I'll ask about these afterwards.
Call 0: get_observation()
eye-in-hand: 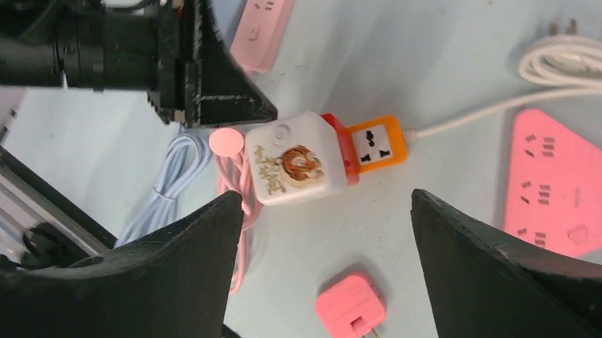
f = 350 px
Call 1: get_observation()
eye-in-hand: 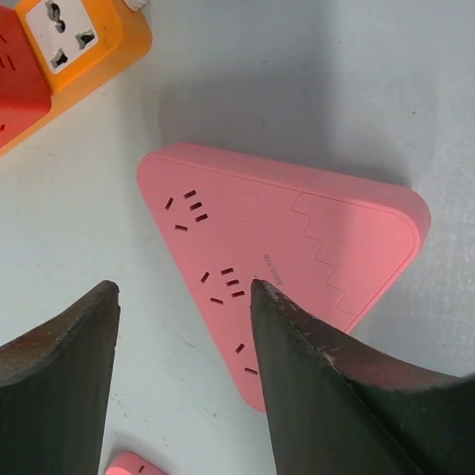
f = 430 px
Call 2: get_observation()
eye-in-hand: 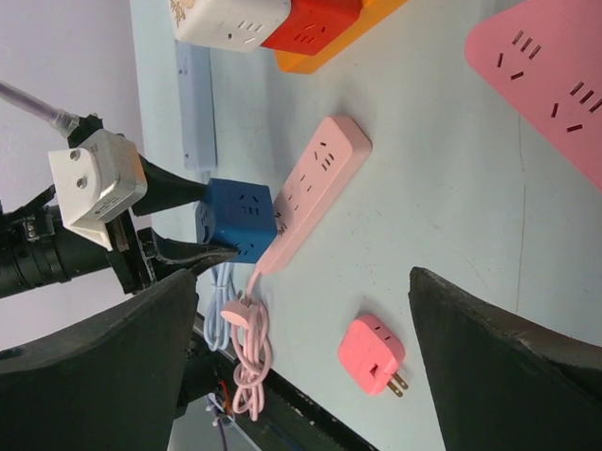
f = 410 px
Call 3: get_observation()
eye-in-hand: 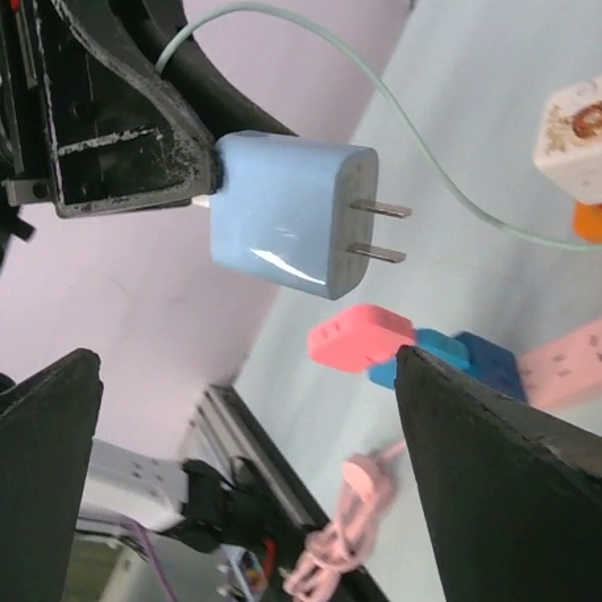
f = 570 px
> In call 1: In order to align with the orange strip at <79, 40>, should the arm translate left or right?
Easy: left.
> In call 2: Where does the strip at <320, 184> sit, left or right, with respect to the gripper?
Right, that's it.
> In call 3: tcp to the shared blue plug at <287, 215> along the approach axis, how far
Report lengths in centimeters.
Approximately 3.1 centimetres.
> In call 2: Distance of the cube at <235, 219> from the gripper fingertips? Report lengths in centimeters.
About 22.0 centimetres straight-line.
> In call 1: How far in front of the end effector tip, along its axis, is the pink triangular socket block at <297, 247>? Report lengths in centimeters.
About 3.4 centimetres along the axis.
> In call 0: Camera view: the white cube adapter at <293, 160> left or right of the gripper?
Pretty sure it's left.
